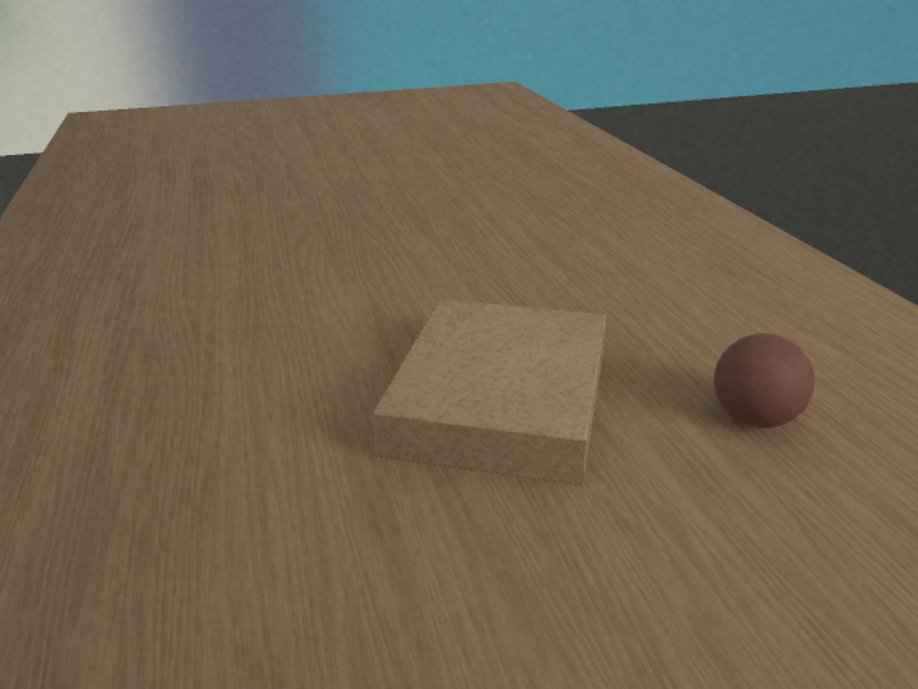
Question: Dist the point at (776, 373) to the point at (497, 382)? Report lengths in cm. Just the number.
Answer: 12.0

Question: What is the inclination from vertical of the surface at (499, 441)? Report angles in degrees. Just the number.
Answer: 0

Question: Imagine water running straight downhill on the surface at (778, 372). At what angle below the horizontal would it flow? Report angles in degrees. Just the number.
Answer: 49

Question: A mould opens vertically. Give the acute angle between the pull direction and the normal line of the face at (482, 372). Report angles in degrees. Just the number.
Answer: 0

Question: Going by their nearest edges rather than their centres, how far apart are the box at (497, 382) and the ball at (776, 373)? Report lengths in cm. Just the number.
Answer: 5.3

